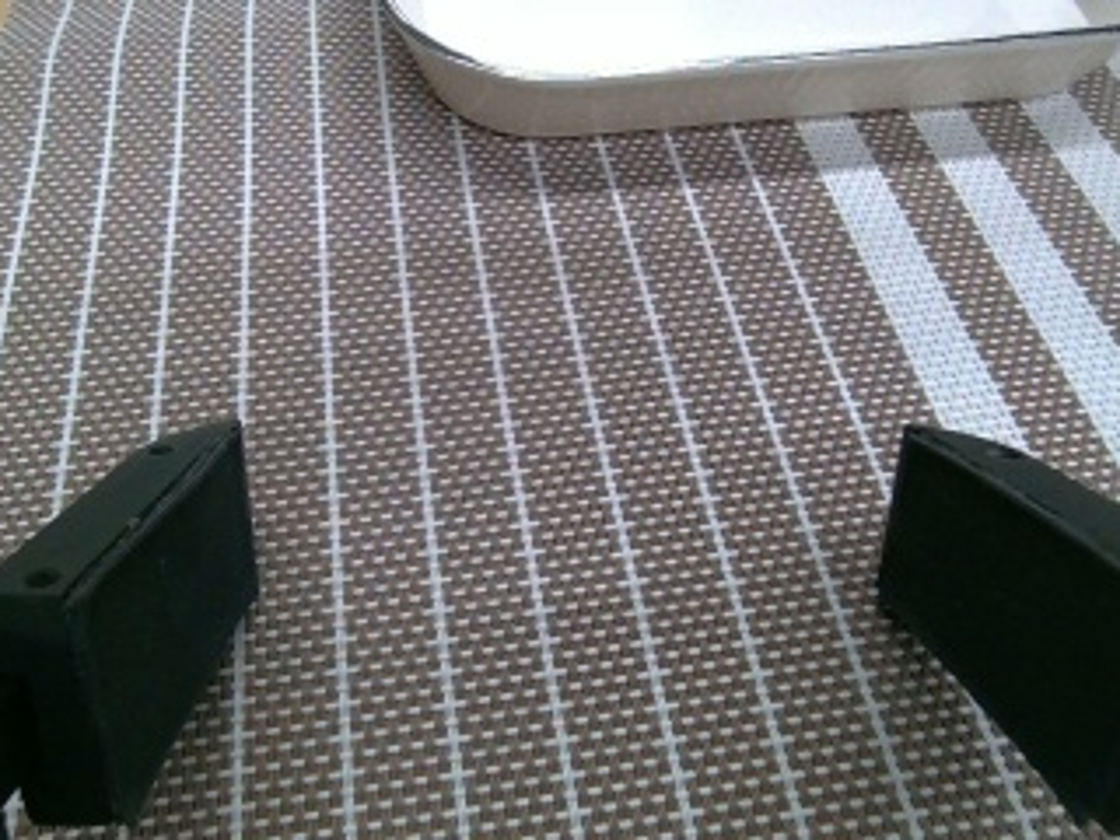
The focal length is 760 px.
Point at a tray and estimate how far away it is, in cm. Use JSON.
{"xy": [656, 82], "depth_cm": 12.4}
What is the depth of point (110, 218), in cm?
13.0
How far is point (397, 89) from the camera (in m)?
0.145
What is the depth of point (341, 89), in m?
0.145
